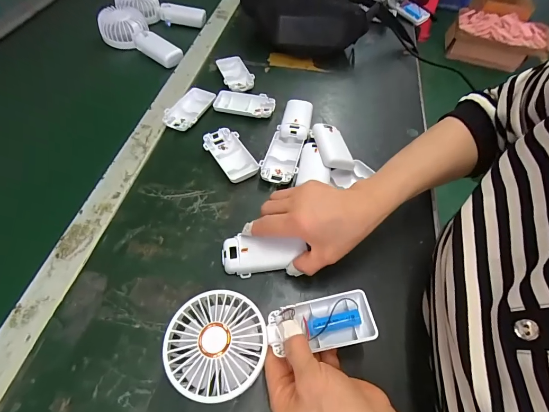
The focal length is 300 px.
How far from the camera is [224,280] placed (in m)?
0.331

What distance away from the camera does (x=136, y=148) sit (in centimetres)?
43.4

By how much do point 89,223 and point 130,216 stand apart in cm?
4.6

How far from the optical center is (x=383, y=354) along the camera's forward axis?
0.304 m

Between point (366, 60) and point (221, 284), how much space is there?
0.557 metres

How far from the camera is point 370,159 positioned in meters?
0.427

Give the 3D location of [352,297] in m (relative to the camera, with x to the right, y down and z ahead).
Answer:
(0.073, 0.086, 0.285)

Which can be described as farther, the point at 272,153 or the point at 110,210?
the point at 272,153

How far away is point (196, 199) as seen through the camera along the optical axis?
1.295 feet

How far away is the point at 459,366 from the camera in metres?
0.208

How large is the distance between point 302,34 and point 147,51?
30.0 cm

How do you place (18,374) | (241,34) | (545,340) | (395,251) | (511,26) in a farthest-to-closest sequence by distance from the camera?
(511,26) > (241,34) > (395,251) > (18,374) > (545,340)

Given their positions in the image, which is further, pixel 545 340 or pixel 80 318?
pixel 80 318

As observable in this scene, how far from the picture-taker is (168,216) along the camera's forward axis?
37.9cm

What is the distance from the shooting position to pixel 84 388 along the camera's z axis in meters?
0.270

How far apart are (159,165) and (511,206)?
39.4 cm

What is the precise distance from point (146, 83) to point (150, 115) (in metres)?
0.229

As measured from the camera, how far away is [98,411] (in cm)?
26.2

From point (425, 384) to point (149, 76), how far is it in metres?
0.685

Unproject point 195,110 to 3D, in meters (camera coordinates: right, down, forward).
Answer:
(-0.126, -0.152, 0.489)

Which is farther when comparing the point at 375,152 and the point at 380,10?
the point at 380,10

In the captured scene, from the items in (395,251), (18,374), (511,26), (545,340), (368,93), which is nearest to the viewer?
(545,340)

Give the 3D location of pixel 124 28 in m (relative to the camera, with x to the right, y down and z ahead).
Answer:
(-0.288, -0.340, 0.586)
